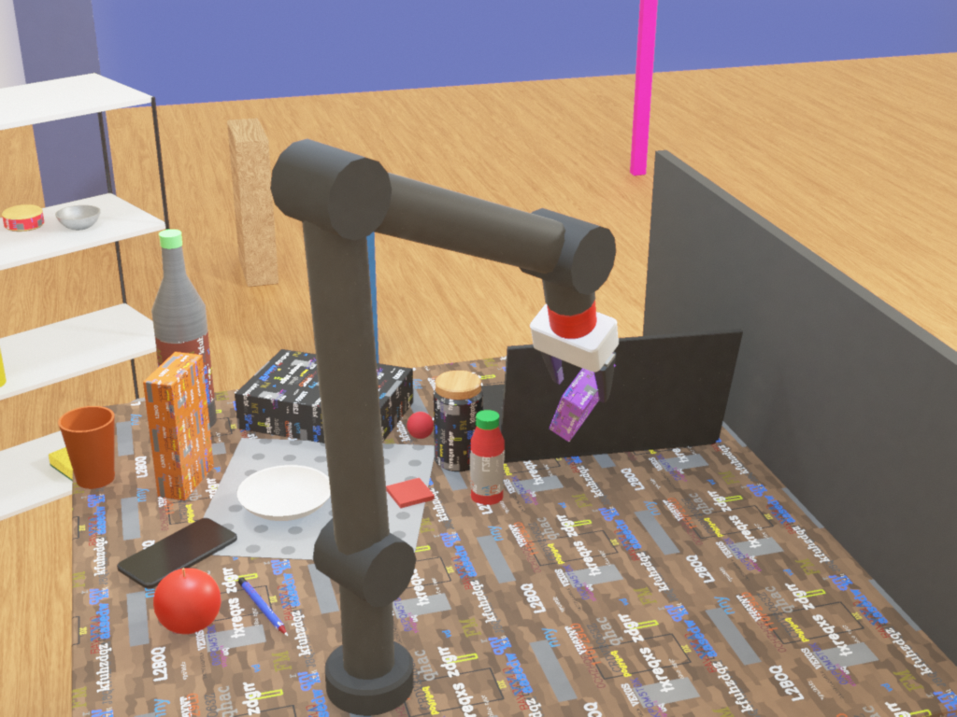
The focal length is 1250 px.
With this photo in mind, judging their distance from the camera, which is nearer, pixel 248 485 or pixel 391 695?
pixel 391 695

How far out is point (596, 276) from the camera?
128.2cm

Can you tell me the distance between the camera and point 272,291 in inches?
152.91

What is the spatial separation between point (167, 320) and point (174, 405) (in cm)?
19.1

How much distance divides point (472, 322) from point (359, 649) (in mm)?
2423

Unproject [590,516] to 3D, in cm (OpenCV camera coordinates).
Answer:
(14.8, 21.0, 165.7)

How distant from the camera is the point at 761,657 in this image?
1.40 m

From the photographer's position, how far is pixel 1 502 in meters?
2.79

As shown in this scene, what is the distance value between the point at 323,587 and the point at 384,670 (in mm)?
221

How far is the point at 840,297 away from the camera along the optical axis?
153.1cm

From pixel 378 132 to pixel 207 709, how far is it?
436.7 cm

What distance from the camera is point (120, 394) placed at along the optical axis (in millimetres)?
3271

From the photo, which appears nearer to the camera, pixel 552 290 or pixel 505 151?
pixel 552 290

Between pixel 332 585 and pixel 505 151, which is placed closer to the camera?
pixel 332 585

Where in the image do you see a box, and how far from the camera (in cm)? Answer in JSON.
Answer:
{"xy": [178, 425], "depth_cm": 164.2}

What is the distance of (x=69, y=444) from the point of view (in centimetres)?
167.8

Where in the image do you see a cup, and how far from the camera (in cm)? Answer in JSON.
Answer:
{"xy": [90, 444], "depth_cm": 167.4}

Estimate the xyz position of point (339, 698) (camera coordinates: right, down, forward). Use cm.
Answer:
(-14.6, 35.7, 131.3)

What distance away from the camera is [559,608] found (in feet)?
4.86
